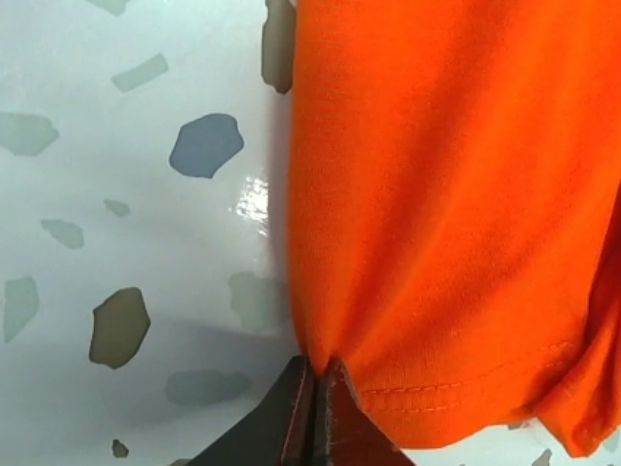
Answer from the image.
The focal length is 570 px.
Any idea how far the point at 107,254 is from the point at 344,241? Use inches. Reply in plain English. Just about 2.0 inches.
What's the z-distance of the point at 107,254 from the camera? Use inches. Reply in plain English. Close to 4.8 inches.
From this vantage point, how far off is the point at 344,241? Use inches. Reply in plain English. It's roughly 5.2 inches from the lens.
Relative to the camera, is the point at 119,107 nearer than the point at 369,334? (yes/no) yes
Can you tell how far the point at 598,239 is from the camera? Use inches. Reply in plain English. I'd say 6.3 inches.
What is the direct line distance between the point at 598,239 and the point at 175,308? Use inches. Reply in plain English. approx 4.7 inches
